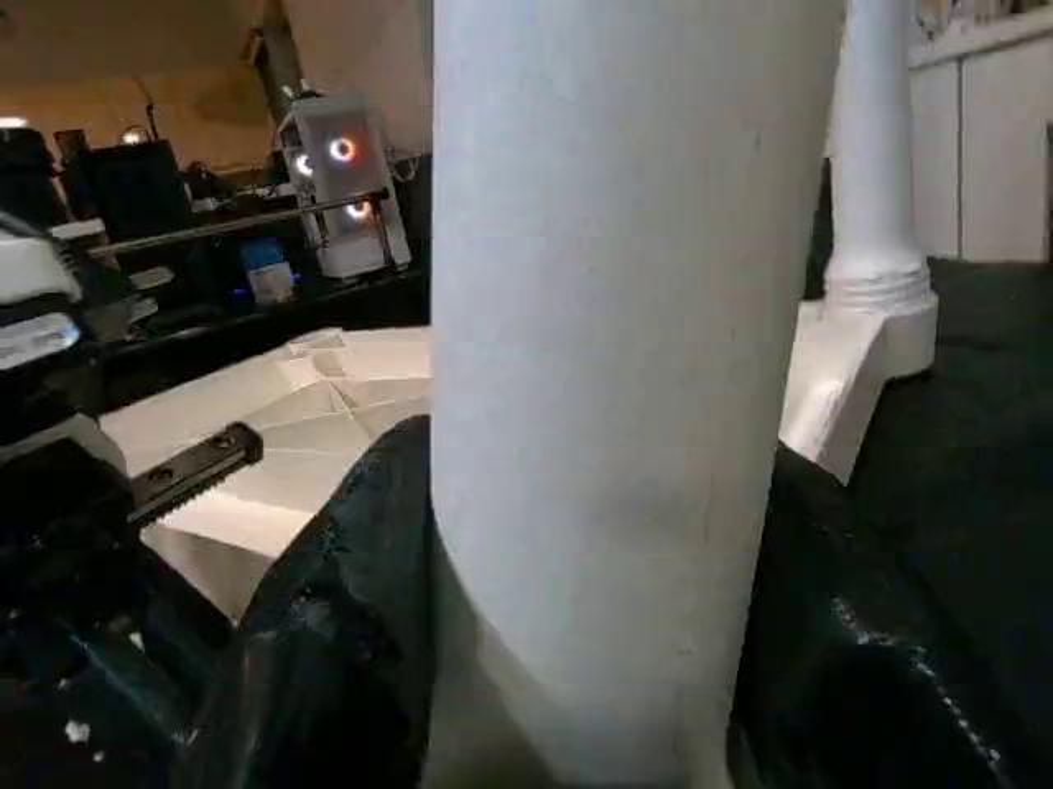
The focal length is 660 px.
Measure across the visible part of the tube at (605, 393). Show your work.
Actual size ≈ 3.7 cm
Edges: (435, 392), (782, 395)
Size in pixels = √((782 - 435)² + (395 - 392)²) = 347 px
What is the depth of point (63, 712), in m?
0.162
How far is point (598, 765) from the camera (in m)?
0.073
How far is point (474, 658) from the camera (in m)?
0.073
